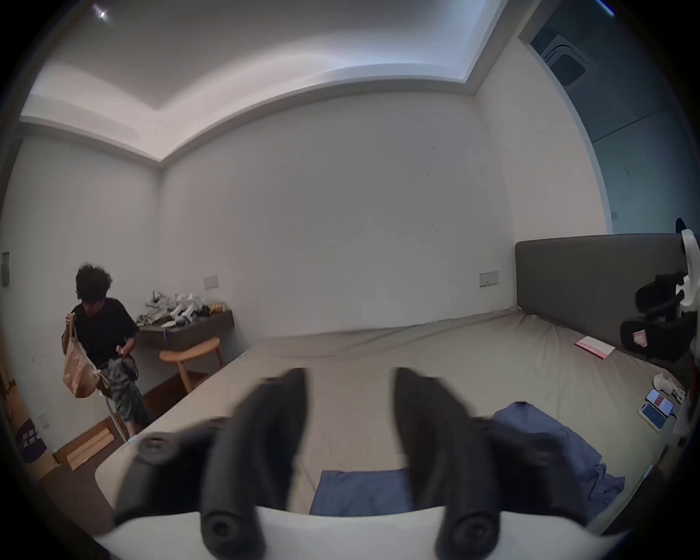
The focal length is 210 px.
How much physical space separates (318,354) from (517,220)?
167.9cm

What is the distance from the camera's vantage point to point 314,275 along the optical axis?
4.650 ft

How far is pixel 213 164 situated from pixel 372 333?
1.960m

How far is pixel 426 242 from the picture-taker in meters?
1.326

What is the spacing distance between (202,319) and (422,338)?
1472mm

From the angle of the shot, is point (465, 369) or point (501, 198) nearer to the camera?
point (465, 369)

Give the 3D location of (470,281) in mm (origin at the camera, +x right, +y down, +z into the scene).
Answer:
(852, 2, 1318)

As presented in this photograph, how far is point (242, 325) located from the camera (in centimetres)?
151.6

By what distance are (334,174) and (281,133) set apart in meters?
0.616

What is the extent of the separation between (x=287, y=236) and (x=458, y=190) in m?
1.272

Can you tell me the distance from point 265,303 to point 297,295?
27.6 cm

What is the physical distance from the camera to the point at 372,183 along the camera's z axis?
1319mm

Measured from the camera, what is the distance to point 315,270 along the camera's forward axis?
1.413 meters

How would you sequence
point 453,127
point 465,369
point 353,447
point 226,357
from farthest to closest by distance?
point 226,357, point 453,127, point 465,369, point 353,447

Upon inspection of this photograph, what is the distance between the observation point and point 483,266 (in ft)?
4.253

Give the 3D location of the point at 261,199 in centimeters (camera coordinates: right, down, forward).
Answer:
(-67.0, -61.6, 139.9)

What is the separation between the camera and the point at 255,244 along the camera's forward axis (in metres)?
1.437

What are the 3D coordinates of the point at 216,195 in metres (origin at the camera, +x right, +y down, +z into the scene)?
(-1.143, -0.725, 1.430)

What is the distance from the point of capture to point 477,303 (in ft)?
4.346

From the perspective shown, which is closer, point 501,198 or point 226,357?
point 501,198

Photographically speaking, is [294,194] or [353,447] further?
[294,194]

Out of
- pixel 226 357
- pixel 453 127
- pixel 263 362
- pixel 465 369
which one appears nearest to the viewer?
pixel 465 369

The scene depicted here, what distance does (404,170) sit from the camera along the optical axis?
4.228ft
